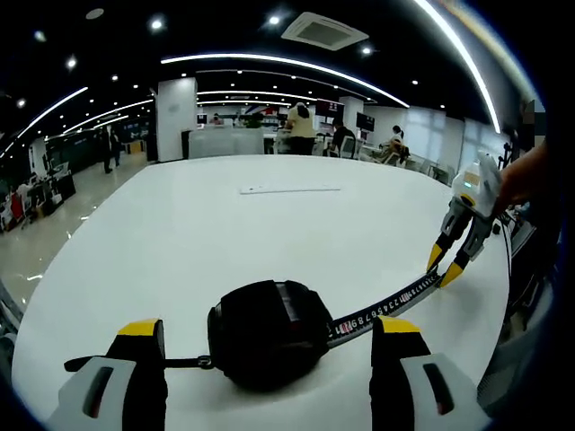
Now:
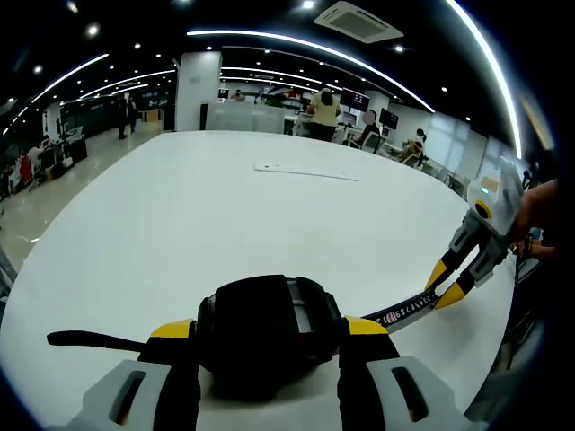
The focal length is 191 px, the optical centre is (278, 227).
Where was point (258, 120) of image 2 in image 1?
[238, 143]
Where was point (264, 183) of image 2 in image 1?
[251, 205]
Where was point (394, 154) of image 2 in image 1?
[376, 156]
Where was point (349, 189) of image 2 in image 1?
[333, 199]
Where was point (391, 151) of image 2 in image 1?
[372, 153]
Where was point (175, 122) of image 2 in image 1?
[158, 152]
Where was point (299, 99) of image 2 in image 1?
[276, 115]
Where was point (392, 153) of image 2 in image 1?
[373, 155]
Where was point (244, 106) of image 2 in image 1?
[224, 130]
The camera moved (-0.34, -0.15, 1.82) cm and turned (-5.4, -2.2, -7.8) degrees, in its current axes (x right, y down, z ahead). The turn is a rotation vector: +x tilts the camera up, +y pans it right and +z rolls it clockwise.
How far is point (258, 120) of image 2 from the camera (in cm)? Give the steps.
In image 1: (238, 143)
Lens distortion: too large to triangulate
Depth ≈ 96.1 cm
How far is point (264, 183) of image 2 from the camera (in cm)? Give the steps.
In image 1: (251, 205)
Lens distortion: small
Corrected for the turn = (251, 205) rotated by (5.4, 2.2, 7.8) degrees = (263, 184)
Shift in x = 263 - 264 = -1 px, too small to triangulate
Depth ≈ 37.9 cm
